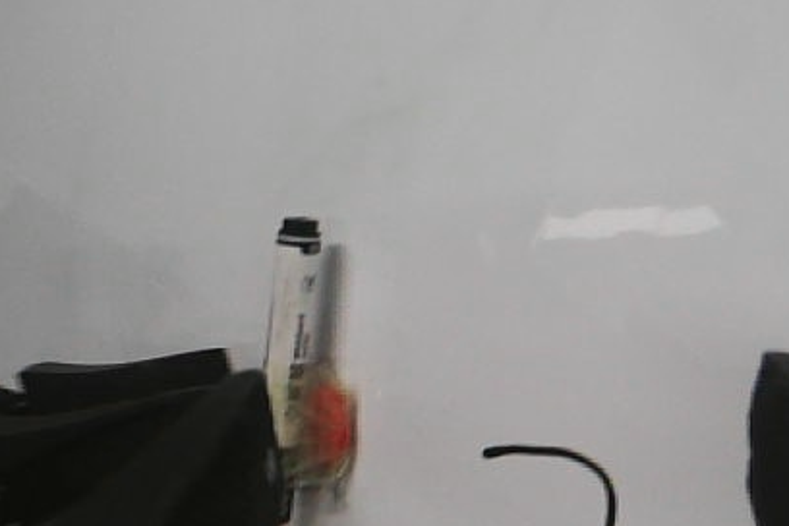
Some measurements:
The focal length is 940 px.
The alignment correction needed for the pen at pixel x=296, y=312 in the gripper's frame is 7.6 cm left and 9.7 cm down.
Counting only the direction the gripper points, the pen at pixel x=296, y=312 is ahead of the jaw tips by 20.7 cm.
